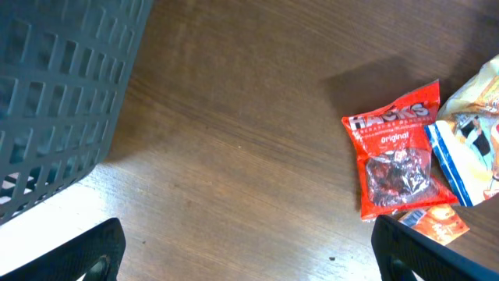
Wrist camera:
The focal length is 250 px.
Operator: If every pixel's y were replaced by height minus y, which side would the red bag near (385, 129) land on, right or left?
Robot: right
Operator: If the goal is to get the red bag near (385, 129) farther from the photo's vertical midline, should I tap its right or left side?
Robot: left
